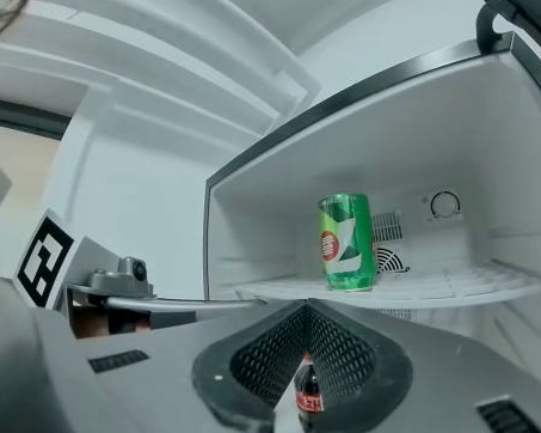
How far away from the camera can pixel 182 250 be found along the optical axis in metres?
0.78

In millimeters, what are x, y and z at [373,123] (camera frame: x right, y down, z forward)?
(85, -81, 127)

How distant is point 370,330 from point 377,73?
173 millimetres

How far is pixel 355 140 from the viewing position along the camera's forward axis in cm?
15.2

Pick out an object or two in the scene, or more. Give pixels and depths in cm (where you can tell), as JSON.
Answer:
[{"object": "bottle", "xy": [308, 394]}, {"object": "can", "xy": [345, 243], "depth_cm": 18.0}]

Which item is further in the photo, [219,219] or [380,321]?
[219,219]

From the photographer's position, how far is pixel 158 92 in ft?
2.65

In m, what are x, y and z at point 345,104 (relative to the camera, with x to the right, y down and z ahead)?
(0.058, -0.092, 0.123)

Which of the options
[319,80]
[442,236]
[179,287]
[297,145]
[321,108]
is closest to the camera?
[321,108]

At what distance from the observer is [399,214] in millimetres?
250

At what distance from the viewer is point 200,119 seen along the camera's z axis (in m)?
0.95

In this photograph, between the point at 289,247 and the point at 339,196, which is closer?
the point at 339,196

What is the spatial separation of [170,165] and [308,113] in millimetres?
852

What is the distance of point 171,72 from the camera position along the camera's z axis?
2.442 ft

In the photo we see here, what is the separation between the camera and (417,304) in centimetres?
9.9

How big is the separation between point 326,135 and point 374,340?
0.517ft

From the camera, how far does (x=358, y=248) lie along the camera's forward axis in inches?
6.93

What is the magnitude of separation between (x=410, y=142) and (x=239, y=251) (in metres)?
0.28
